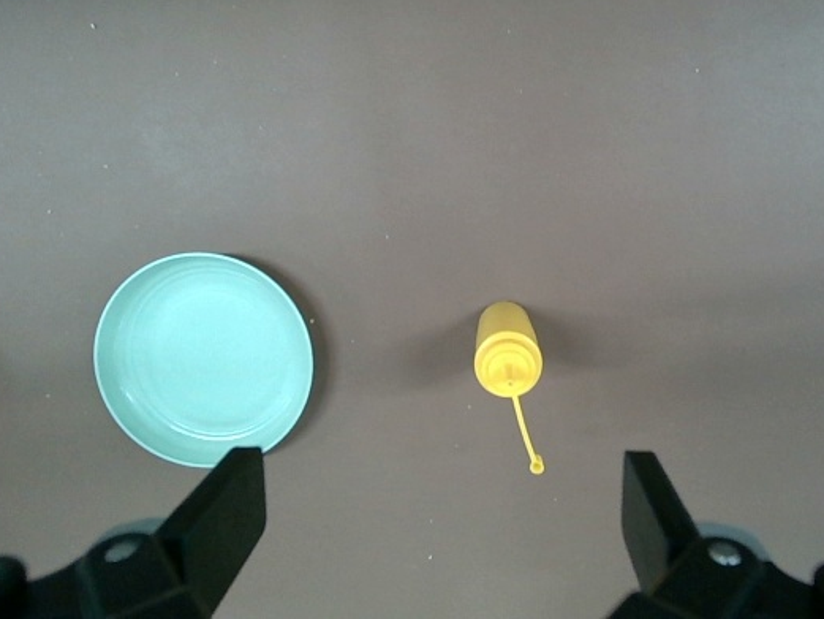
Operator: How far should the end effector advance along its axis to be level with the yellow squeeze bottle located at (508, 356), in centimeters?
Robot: 25.1
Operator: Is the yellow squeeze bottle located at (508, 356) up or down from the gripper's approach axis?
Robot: down
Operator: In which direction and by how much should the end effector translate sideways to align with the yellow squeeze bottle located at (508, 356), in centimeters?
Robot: 2.6 to the right
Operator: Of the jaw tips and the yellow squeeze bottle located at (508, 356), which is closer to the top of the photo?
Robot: the yellow squeeze bottle located at (508, 356)
